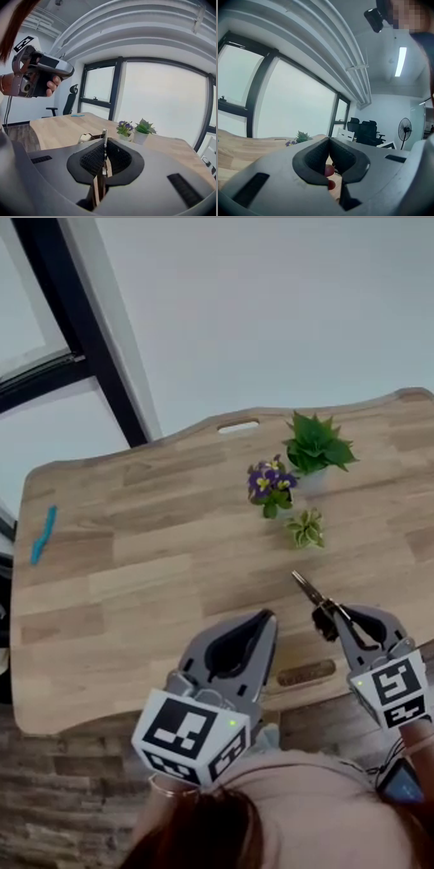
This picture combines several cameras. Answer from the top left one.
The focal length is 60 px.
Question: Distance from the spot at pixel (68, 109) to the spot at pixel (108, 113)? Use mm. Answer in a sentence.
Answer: A straight line from the spot at pixel (108, 113) to the spot at pixel (68, 109) would be 714 mm long.

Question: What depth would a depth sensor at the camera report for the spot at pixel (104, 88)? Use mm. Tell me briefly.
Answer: The depth of the spot at pixel (104, 88) is 1203 mm.

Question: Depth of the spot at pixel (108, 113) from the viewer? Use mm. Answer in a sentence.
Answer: The distance from the camera to the spot at pixel (108, 113) is 1170 mm.

